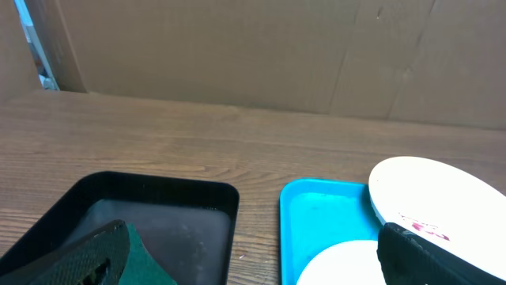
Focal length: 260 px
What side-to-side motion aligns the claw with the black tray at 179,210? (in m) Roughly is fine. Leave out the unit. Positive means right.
-0.09

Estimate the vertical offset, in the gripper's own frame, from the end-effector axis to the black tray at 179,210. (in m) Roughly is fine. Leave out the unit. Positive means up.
-0.14

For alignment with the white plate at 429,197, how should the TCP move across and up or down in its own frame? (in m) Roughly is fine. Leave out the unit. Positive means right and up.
[0.25, -0.16]

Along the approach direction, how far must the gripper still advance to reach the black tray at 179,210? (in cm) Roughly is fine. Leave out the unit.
18

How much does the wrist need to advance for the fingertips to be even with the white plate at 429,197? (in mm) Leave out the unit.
223

